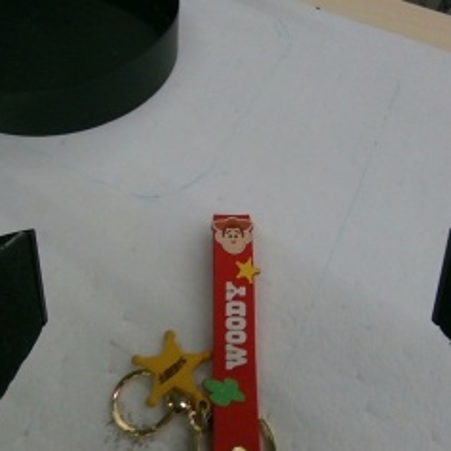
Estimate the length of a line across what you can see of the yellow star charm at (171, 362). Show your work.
Physical span ≈ 2.2 cm
Endpoints: (170, 331), (172, 390)
Span in pixels = sqrt((172 - 170)^2 + (390 - 331)^2) = 59 px
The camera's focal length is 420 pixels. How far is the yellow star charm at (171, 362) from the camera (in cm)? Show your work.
Distance from the camera = focal length * physical span / span in pixels = 420 * 2.2 / 59 = 15.7 cm
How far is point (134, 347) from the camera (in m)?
0.162
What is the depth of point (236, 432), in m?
0.142
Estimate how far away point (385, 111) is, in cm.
23.7
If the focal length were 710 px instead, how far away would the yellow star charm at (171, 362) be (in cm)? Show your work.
Distance from the camera = focal length * physical span / span in pixels = 710 * 2.2 / 59 = 26.5 cm
